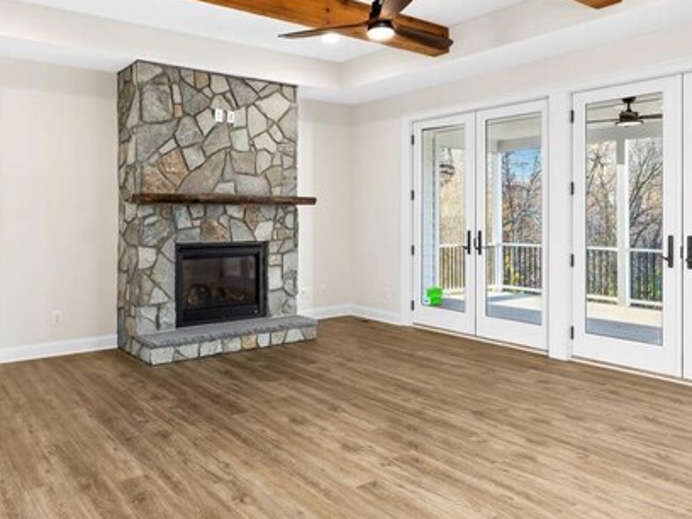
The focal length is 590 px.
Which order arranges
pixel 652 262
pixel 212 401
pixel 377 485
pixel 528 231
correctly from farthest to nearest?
pixel 528 231 > pixel 652 262 > pixel 212 401 > pixel 377 485

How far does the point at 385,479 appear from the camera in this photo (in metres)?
3.01

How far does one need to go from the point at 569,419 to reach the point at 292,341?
2907 millimetres

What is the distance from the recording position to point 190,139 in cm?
569

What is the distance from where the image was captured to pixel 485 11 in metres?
5.06

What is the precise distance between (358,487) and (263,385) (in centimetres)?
180

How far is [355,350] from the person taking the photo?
580 cm

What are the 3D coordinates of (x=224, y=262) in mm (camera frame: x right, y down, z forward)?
(-1284, 19, 6150)

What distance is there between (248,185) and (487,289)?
273cm

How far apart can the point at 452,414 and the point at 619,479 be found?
113 cm

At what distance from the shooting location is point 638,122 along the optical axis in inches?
195

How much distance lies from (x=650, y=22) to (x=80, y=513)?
4870mm

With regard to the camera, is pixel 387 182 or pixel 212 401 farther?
pixel 387 182

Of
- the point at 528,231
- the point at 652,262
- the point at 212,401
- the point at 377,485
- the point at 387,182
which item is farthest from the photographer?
the point at 387,182

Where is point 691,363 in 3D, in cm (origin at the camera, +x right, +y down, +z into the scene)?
(263, 79, 471)

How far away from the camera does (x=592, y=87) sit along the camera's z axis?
515 cm

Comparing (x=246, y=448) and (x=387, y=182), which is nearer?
(x=246, y=448)

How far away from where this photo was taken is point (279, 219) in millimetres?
6462

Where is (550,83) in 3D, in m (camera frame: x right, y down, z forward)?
(1.86, -1.62, 5.40)

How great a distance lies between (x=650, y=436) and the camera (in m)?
3.65

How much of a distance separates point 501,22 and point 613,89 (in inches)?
43.1

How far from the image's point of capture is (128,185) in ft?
18.1

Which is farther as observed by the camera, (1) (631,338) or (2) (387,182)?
(2) (387,182)
